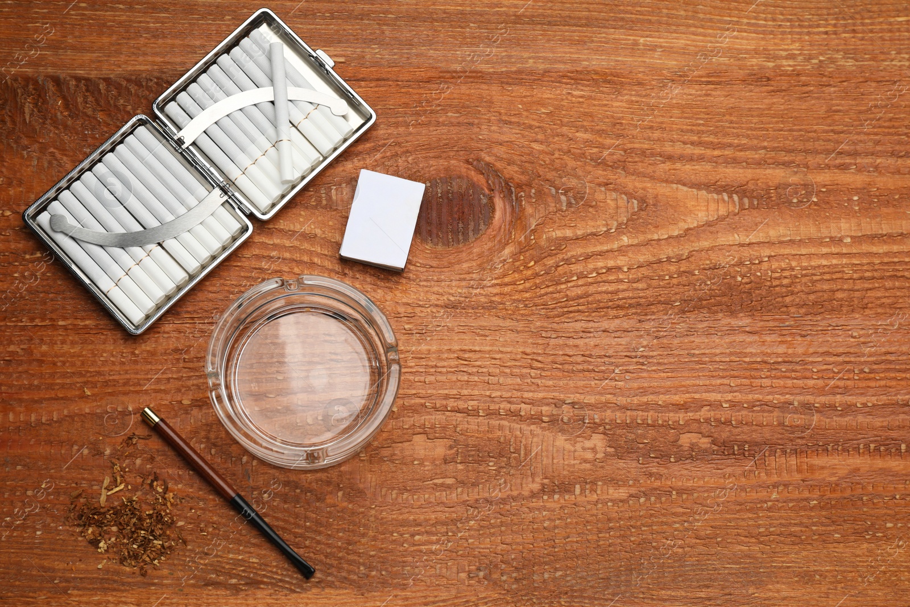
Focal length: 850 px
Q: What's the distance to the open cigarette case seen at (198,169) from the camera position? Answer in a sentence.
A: It's roughly 492 mm from the lens.
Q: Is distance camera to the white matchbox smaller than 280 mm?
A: Nope
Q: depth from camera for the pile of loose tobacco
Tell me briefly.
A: Maybe 485 mm.
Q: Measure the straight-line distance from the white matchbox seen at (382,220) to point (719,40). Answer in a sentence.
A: The distance is about 236 mm.
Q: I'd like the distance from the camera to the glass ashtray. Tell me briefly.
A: About 506 mm.
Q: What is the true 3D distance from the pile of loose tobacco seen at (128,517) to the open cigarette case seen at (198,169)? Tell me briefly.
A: Somewhere around 203 mm.
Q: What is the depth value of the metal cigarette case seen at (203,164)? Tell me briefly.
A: Looks like 491 mm.
